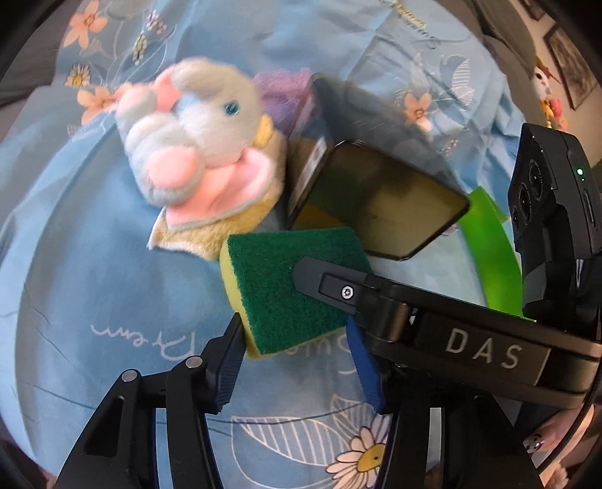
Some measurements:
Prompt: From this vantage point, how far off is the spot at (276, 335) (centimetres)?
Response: 10.0 centimetres

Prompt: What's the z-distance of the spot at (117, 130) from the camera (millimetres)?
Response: 151 millimetres

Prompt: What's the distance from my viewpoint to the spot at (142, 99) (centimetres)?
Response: 8.9 centimetres

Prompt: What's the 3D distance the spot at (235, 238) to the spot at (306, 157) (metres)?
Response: 0.070 metres

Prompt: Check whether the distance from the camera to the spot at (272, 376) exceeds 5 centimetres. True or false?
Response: true

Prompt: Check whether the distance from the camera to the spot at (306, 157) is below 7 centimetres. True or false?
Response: false

